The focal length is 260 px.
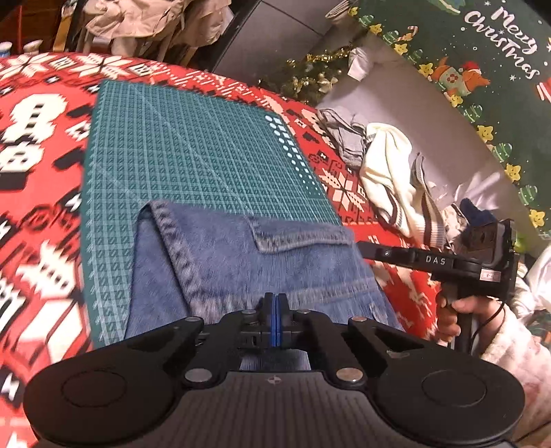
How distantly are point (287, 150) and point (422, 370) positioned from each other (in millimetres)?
343

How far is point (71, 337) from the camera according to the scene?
0.108m

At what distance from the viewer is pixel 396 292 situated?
334 millimetres

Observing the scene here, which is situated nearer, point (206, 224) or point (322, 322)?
point (322, 322)

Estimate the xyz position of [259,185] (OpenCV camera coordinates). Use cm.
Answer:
(-1.7, -6.2, 27.9)

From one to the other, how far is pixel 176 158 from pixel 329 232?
0.550ft

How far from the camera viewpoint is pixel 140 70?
26.8cm

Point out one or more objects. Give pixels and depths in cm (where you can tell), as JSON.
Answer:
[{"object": "beige jacket", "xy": [151, 17]}, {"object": "cream sweater", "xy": [385, 172], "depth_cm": 43.3}, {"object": "grey garment", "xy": [344, 134], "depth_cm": 46.6}, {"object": "green cutting mat", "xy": [193, 148], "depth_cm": 24.9}]

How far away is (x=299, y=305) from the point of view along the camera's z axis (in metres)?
0.181

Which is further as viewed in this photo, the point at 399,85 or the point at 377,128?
the point at 399,85

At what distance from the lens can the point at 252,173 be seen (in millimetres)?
282

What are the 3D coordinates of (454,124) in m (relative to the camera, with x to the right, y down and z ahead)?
(0.775, -0.508, 0.822)

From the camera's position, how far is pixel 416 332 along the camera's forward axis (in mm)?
318

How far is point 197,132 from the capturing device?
0.265 m

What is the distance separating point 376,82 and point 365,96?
11.1cm

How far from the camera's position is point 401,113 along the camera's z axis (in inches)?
40.94

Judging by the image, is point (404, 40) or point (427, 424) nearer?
point (427, 424)

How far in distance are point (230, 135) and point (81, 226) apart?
21.3 cm
